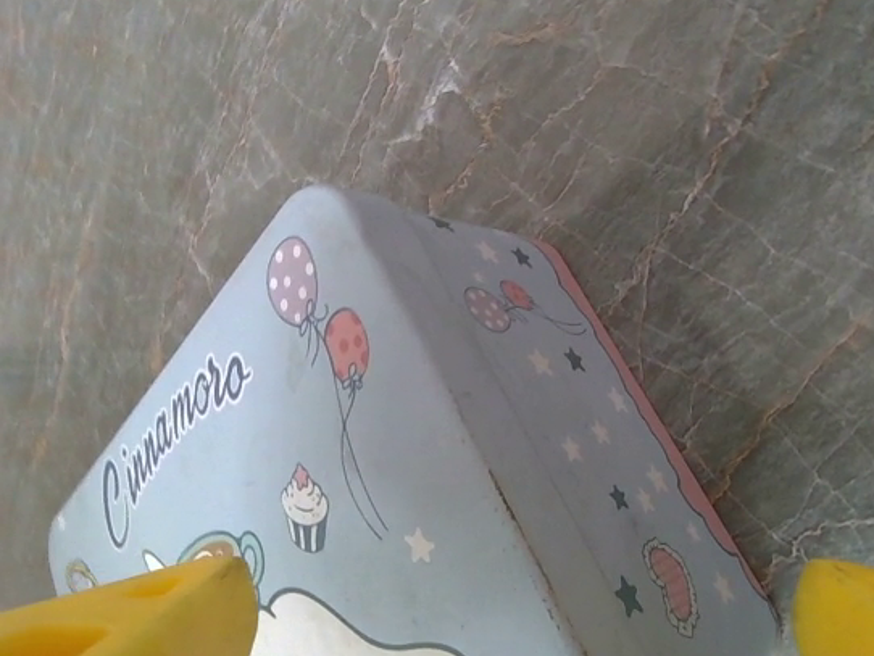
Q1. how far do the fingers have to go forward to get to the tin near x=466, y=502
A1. 1.0 cm

